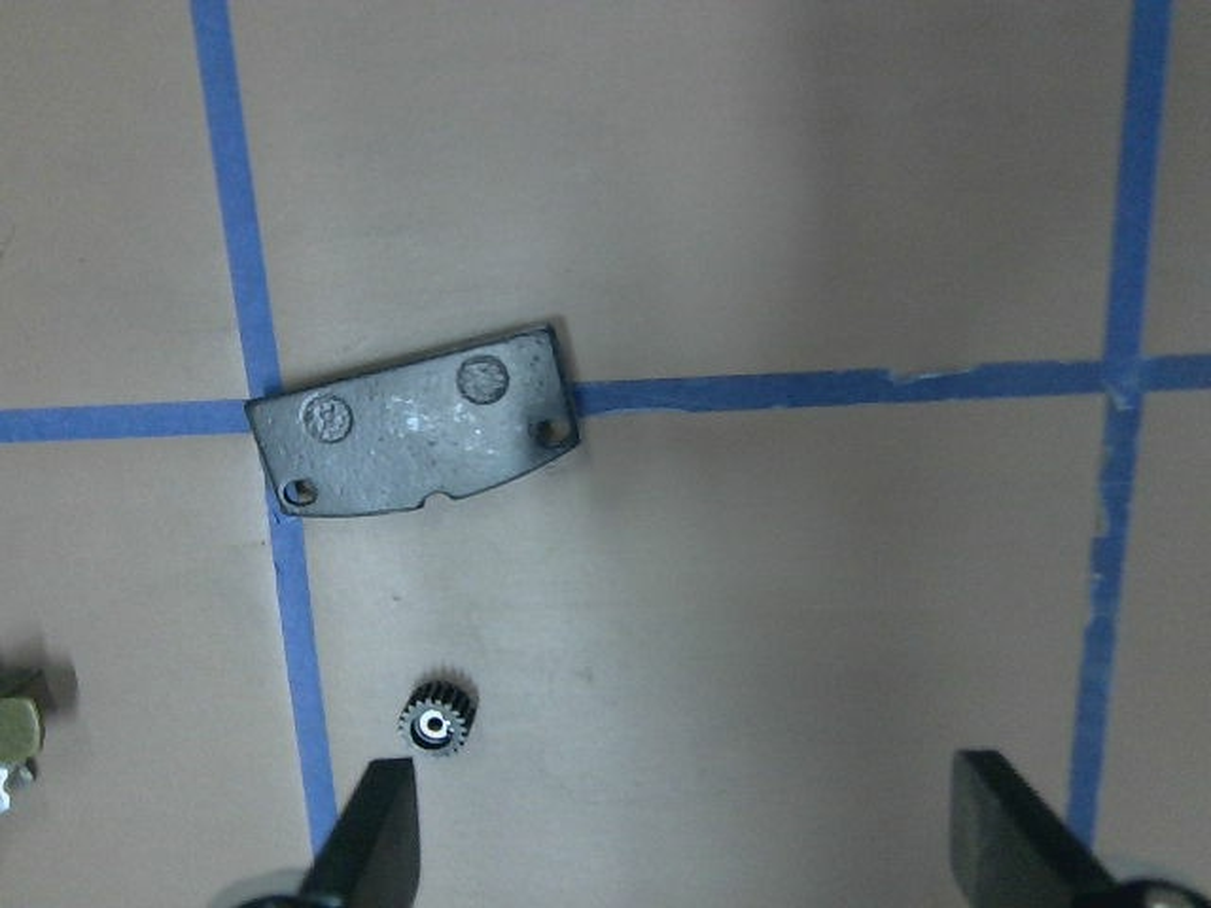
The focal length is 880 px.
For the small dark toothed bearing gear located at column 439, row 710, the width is 21 millimetres.
